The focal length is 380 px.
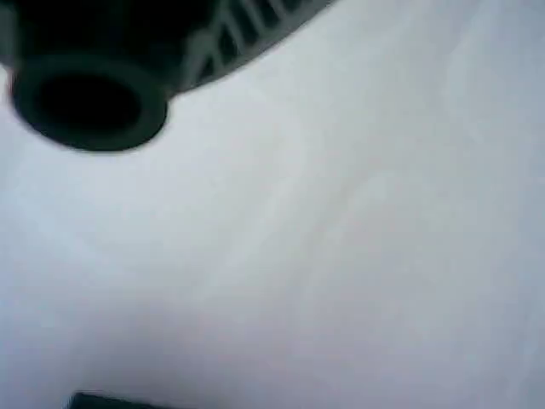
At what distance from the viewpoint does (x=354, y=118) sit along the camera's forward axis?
0.646ft

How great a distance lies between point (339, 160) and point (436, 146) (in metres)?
0.051

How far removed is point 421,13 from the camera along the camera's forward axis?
0.190 metres

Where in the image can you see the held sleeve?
[89,102]

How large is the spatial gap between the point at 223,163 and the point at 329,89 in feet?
0.216

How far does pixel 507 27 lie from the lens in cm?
19.0

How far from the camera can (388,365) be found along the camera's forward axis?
0.224 metres

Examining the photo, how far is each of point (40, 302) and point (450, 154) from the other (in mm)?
234

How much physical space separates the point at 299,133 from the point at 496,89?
0.338 feet

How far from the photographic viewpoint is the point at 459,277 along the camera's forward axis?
0.704 feet

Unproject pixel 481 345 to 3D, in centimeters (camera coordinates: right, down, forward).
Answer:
(11.6, 8.2, 22.4)

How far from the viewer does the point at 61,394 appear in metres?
0.220

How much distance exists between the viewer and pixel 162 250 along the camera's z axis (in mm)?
206

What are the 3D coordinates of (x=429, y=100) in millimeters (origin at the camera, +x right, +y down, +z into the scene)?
(75, -53, 197)

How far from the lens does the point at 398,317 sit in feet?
0.716
